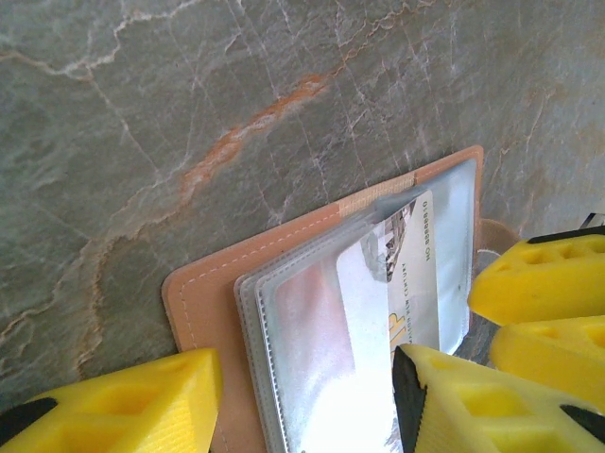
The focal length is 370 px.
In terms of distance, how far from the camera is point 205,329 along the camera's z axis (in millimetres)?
92

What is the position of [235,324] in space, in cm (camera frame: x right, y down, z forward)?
(-1.6, 2.5, 9.7)

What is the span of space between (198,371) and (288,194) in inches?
2.02

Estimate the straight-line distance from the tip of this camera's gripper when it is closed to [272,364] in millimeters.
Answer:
8

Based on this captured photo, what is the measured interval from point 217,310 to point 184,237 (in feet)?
0.069

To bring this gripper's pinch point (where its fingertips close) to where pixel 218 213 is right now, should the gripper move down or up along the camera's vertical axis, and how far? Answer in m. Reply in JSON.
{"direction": "up", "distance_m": 0.038}

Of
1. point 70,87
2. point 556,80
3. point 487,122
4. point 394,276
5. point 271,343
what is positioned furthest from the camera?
point 556,80

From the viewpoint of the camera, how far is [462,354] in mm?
229

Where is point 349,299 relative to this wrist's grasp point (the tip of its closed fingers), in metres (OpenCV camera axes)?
(0.014, -0.013, 0.019)

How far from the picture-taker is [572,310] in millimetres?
147

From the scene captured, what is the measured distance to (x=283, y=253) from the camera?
0.103 metres

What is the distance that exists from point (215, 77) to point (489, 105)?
0.162 meters

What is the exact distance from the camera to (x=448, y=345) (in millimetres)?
176

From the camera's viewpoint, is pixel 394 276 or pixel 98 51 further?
pixel 394 276

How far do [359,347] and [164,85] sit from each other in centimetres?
9.4

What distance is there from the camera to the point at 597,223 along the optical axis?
525 millimetres

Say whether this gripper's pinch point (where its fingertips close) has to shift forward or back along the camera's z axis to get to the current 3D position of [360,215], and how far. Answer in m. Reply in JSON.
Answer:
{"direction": "forward", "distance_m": 0.028}

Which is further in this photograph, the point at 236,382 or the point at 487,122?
the point at 487,122

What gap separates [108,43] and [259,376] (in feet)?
0.268

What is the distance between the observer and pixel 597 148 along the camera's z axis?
420 millimetres

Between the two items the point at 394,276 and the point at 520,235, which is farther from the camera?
the point at 520,235

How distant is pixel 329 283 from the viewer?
105 millimetres

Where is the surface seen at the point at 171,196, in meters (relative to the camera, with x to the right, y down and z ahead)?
(-0.028, -0.007, 0.082)

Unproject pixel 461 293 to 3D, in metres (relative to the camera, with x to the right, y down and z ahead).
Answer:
(0.080, 0.033, 0.181)

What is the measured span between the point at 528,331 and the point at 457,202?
0.063 metres

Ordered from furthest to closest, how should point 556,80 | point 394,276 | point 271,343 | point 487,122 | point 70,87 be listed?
point 556,80
point 487,122
point 394,276
point 271,343
point 70,87

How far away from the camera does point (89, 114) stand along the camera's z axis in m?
0.068
